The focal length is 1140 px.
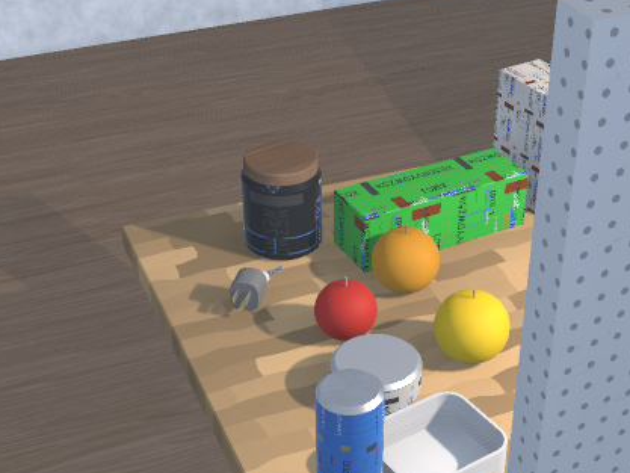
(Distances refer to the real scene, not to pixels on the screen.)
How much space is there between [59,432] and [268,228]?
0.941 metres

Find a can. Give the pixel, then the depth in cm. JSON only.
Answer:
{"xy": [349, 451], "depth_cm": 86.3}

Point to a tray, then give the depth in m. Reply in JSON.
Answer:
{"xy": [437, 452], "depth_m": 0.989}

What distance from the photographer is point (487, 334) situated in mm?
1057

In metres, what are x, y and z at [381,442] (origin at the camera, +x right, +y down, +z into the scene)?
(0.051, 0.159, 0.879)

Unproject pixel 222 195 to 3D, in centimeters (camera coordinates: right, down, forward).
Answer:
(-21.4, -9.5, 270.1)

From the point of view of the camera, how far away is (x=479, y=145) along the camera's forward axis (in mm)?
2907

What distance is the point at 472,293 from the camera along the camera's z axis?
1.080 meters

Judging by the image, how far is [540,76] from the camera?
129.8 cm

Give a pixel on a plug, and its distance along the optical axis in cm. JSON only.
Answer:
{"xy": [248, 289], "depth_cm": 116.3}

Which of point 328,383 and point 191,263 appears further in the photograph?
point 191,263

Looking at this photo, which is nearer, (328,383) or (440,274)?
(328,383)

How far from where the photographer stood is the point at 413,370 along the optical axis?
3.396 ft

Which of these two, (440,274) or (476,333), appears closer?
(476,333)

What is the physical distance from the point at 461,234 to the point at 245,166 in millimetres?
255

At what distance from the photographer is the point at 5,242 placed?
253.8 cm

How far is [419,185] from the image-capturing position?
1256 mm

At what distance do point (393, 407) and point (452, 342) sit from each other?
0.088 metres

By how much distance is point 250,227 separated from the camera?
1247mm

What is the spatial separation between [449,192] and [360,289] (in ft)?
0.634

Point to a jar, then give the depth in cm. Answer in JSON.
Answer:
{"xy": [281, 200], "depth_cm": 120.9}
